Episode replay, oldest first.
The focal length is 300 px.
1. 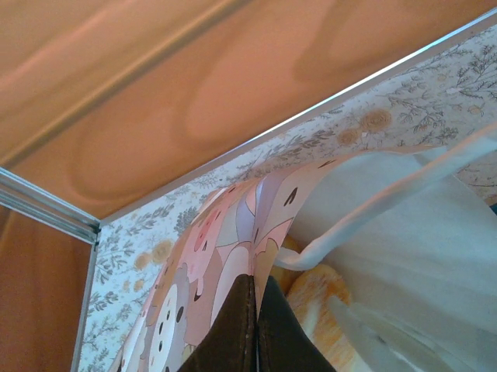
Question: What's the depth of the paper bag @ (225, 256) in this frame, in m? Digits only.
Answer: 0.132

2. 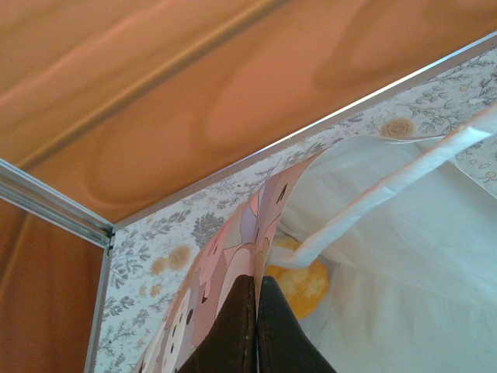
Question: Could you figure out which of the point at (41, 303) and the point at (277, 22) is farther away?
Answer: point at (41, 303)

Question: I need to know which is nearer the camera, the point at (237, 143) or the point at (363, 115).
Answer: point at (363, 115)

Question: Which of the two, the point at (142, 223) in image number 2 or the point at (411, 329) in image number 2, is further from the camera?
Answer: point at (142, 223) in image number 2

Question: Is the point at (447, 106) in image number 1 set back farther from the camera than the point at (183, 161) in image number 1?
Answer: no

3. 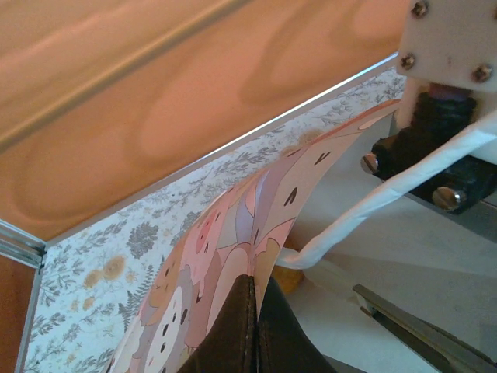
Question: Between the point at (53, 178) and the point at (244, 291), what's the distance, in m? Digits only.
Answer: 0.537

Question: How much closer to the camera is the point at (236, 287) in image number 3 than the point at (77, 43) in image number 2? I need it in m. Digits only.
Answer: 0.283

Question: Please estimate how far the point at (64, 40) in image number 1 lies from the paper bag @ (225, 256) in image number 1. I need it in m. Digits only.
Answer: 0.379

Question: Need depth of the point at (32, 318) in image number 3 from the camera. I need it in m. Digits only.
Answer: 0.473

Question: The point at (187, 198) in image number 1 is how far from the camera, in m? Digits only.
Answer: 0.495

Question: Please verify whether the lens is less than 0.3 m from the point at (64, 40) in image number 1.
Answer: no

